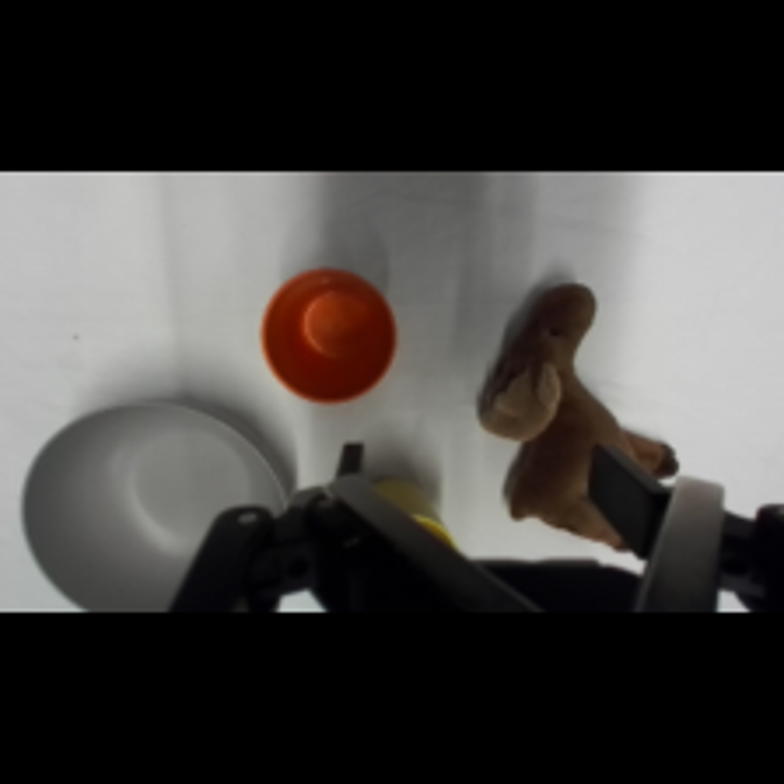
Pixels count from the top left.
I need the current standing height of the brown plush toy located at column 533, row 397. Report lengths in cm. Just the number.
5.9
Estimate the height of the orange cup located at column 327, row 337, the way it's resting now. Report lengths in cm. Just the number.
6.5
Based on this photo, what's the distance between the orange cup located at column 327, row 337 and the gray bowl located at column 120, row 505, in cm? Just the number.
21.5
